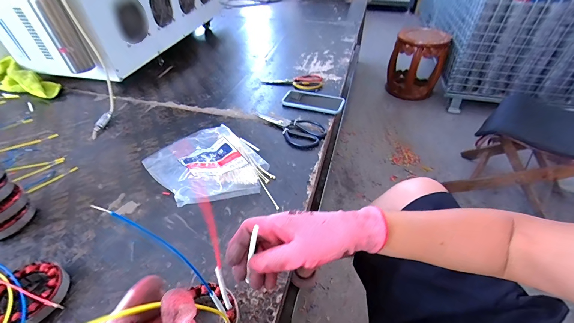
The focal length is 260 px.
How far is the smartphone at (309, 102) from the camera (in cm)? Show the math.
Edge pixels: (283, 97), (343, 107)
Physical size across the line of sight ≈ 17.3 cm
Size in pixels = √((343 − 283)² + (107 − 97)²) = 61 px
Distance = focal length × physical size / size in pixels = 260 × 17.3 / 61 = 73.7 cm
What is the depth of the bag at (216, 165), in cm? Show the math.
Edge pixels: (176, 205), (266, 161)
Physical size across the line of sight ≈ 20.4 cm
Size in pixels = √((266 − 176)² + (205 − 161)²) = 100 px
Distance = focal length × physical size / size in pixels = 260 × 20.4 / 100 = 53.0 cm
